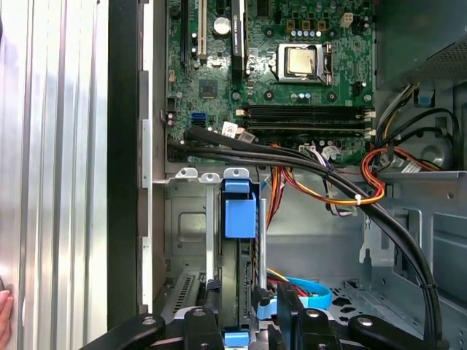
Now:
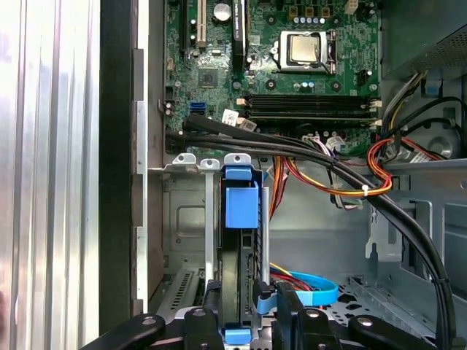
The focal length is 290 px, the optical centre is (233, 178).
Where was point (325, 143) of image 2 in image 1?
[320, 152]
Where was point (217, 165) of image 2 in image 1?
[217, 178]
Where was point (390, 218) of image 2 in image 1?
[383, 226]
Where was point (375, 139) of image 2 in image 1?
[369, 148]
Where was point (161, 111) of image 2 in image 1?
[163, 121]
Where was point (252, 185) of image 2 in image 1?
[250, 197]
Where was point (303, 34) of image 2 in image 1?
[300, 47]
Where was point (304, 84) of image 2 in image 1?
[301, 95]
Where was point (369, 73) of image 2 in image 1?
[364, 84]
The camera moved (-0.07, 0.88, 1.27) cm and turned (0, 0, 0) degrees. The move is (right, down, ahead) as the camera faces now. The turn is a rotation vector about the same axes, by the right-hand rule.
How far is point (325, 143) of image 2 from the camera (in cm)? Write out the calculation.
Same point in image 1: (320, 152)
Lens distortion: small
Corrected for the turn = (320, 152) rotated by (0, 0, 0) degrees = (320, 152)
Shift in y = 152 - 143 = 9 px, too small to triangulate
Depth ~ 32.6 cm
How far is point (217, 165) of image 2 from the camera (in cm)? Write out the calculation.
Same point in image 1: (217, 178)
Lens distortion: small
Corrected for the turn = (217, 178) rotated by (0, 0, 0) degrees = (217, 178)
Shift in y = 178 - 165 = 13 px
Pixels from centre = 178 - 178 = 0 px
Depth = (focal length * move down - pixels from centre * move ahead) / shift = (290 * 0.88 - 0 * 1.27) / 13 = (255.2 - 0) / 13 = 255.2 / 13 = 19.6 cm
